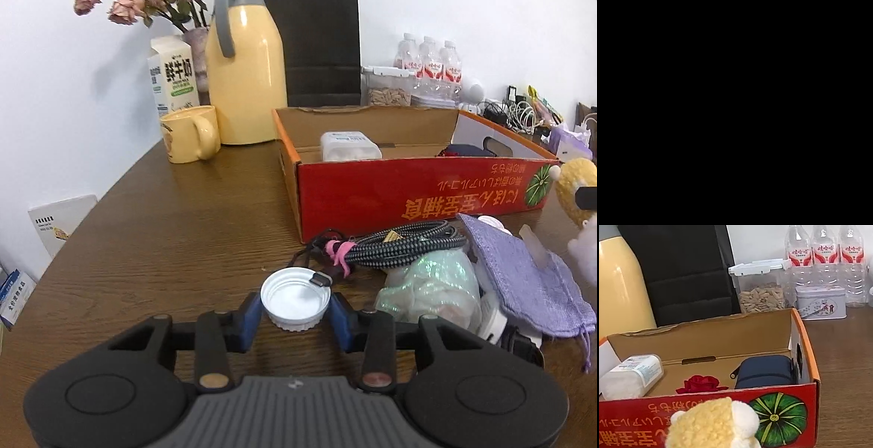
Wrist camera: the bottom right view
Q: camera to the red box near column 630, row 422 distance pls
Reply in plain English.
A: It's about 24.7 cm away.
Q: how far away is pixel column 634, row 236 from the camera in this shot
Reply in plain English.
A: Pixel column 634, row 236 sits about 63.2 cm away.
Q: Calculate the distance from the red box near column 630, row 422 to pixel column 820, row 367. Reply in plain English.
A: That's roughly 26.6 cm.
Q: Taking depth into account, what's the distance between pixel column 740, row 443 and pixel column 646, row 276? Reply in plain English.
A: About 61.7 cm, straight-line.
